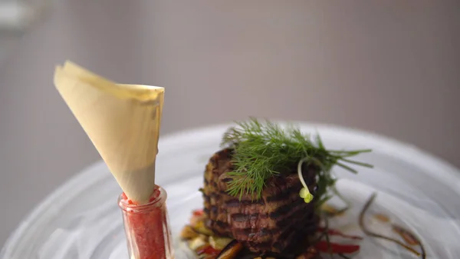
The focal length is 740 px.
The span of the dill sprig at (279,157) along its longest direction is 0.086 m.
Side to side, the width of the grilled meat patty at (263,212) is about 0.065 m.
The longest measurement of the glass jar rim at (146,206) is around 0.026 m.
The photo places the glass jar rim at (146,206) at a depth of 0.386 m.
The dill sprig at (279,157) has a width of 0.042 m.
